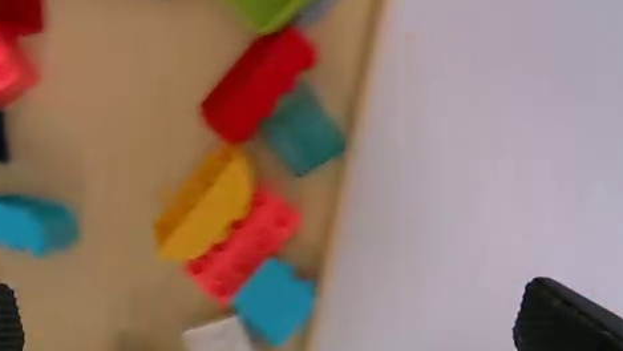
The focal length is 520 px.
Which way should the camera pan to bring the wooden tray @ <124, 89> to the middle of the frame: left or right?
left
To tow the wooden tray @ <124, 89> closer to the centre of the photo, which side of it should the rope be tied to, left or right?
right
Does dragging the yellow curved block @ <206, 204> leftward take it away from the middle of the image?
yes
